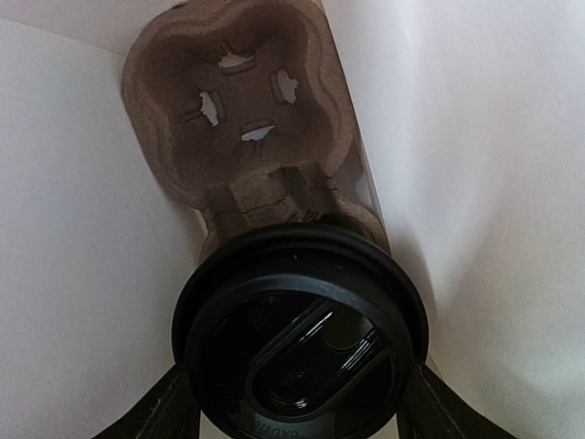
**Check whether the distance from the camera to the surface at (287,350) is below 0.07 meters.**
no

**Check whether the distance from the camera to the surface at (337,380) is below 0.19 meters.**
yes

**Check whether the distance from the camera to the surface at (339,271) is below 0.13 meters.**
yes

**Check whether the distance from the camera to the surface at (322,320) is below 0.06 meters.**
no

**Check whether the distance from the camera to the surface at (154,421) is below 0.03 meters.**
no

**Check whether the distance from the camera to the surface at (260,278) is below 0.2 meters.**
yes

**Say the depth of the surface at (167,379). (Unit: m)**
0.080

